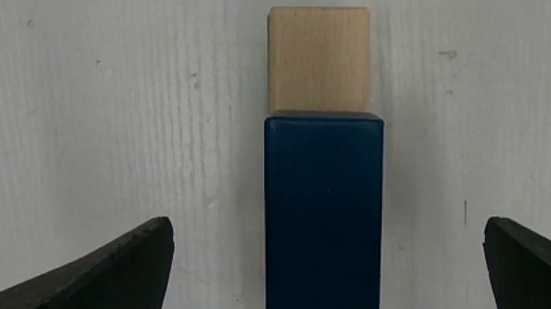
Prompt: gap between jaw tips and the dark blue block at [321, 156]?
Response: 27 mm

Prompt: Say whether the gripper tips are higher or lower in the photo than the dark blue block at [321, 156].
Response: lower

